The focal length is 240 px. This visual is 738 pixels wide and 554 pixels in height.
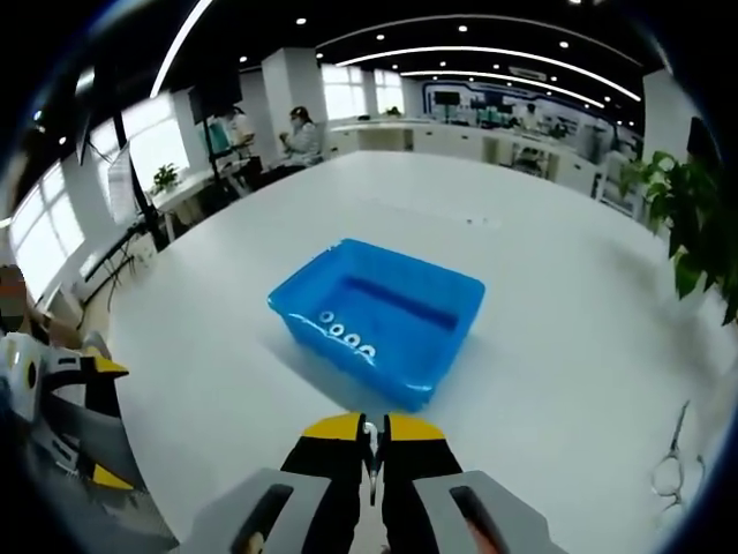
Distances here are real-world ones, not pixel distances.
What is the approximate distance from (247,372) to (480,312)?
251mm

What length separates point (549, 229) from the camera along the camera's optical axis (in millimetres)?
370

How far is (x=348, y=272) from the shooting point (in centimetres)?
28.9

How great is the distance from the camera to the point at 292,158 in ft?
6.422

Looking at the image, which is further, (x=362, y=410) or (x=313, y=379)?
(x=313, y=379)

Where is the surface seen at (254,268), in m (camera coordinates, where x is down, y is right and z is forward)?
(-0.045, -0.182, 0.348)

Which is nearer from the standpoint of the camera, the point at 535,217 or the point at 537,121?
the point at 535,217

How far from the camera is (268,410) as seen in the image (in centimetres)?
18.5

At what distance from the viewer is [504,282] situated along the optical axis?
273 millimetres

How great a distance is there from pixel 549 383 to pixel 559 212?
47.3cm

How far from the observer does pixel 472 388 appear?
185mm

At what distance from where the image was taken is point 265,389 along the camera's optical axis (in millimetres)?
201

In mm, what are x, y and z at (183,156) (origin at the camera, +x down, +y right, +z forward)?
(-2313, -3078, 2617)

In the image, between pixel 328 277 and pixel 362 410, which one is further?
pixel 328 277

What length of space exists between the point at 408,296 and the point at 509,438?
17.3cm

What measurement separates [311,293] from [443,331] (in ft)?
0.464

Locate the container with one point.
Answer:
[381, 311]

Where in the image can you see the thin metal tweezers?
[373, 443]

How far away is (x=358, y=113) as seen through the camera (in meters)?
4.577
